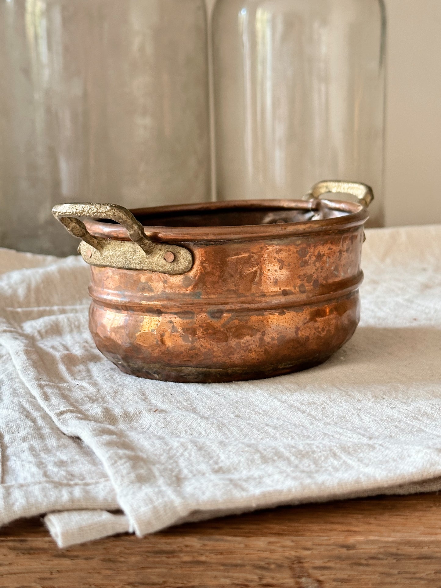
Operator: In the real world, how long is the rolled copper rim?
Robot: 142 mm.
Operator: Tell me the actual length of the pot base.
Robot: 117 mm.
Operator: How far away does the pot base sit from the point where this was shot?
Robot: 604 mm.
